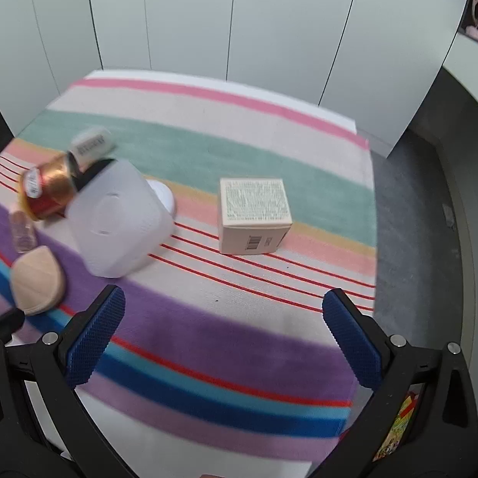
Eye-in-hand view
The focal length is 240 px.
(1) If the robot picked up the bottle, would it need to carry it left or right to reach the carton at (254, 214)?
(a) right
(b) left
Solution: a
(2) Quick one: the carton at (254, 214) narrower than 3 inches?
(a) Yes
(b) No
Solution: a
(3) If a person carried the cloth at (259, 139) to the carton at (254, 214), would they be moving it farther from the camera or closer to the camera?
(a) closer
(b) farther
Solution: a
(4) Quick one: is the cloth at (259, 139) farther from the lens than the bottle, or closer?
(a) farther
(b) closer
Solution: a
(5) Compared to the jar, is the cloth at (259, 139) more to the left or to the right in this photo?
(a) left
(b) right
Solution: b
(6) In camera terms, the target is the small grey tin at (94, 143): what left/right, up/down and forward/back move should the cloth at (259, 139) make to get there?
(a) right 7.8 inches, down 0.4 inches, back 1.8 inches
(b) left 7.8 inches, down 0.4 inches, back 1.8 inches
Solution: b
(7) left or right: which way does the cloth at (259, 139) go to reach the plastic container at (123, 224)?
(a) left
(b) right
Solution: a
